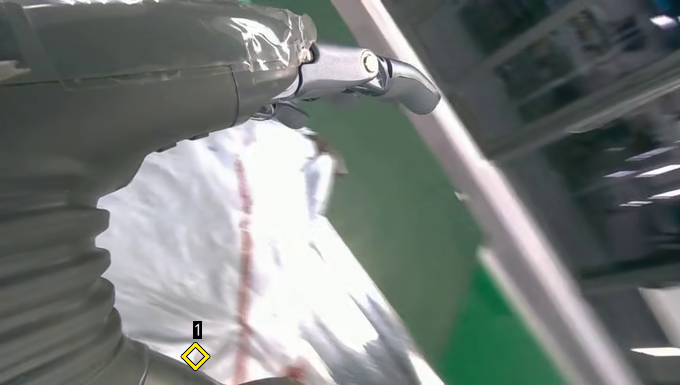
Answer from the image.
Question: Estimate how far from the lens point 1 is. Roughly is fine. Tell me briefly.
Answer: About 23 cm from the camera.

